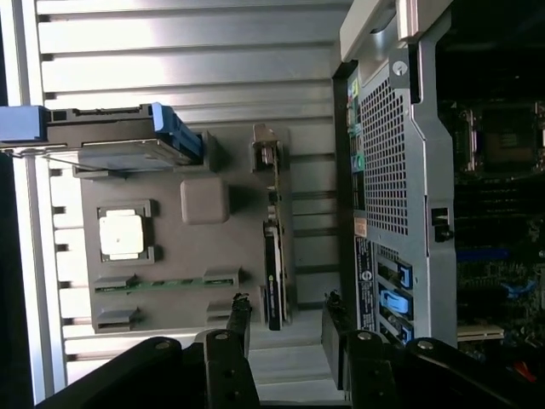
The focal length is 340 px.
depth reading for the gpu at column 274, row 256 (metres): 0.28
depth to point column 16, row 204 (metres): 0.36
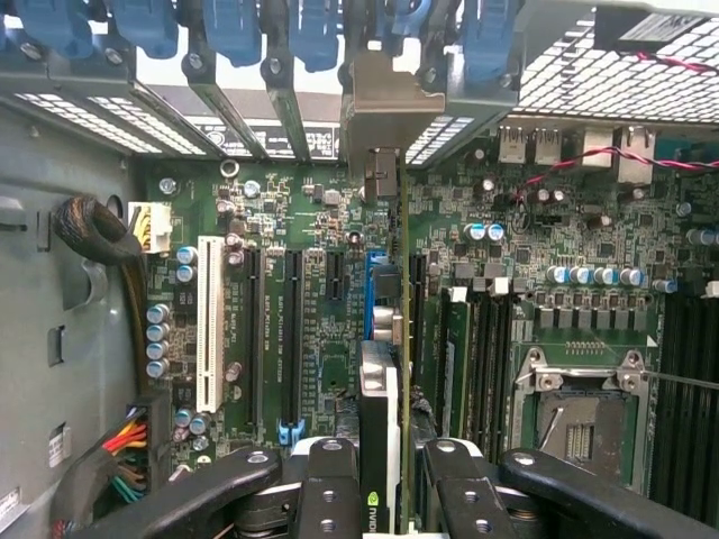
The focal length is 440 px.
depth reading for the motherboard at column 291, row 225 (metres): 0.23
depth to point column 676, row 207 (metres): 0.24
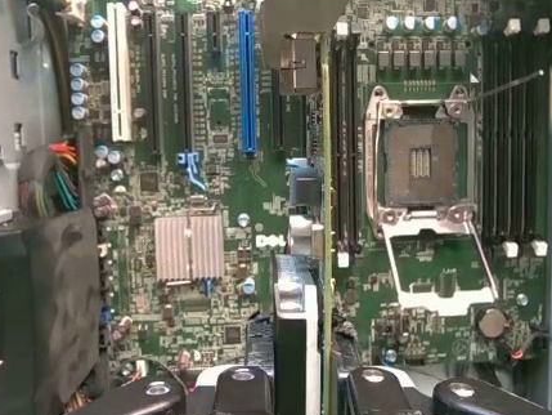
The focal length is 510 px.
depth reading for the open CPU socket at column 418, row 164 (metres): 0.34
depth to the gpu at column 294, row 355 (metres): 0.13
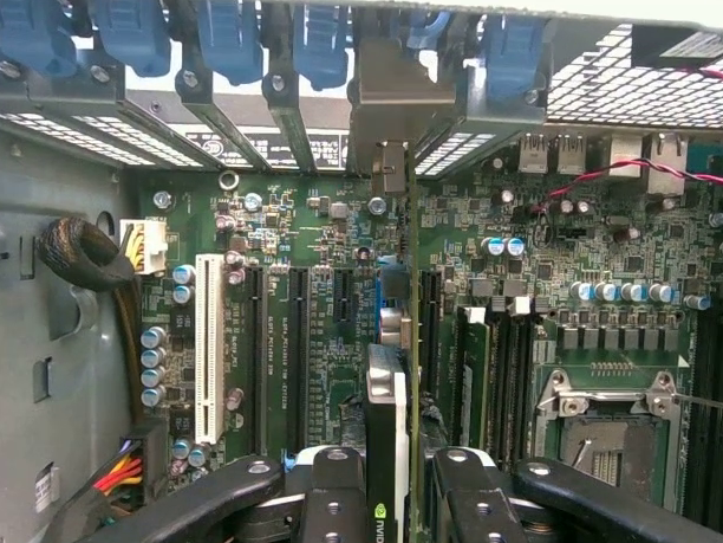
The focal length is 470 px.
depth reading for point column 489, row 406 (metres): 0.23
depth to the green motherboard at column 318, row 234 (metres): 0.22
